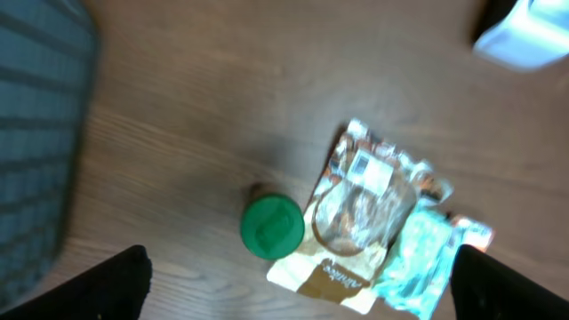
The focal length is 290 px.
- end effector to the green lid seen at (273, 221) axial (metres): 0.164
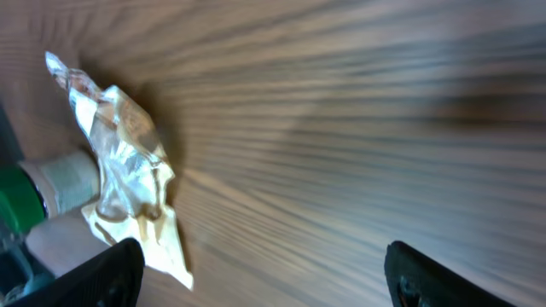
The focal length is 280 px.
- end effector to the green cap seen at (21, 209) axial (metres): 0.141
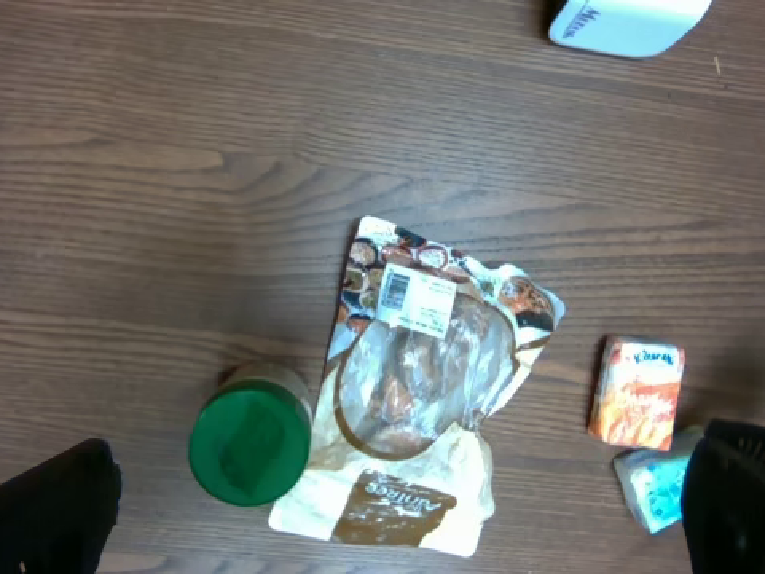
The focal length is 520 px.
- end effector to the barcode label seen at (415, 295) axial (metres): 0.233
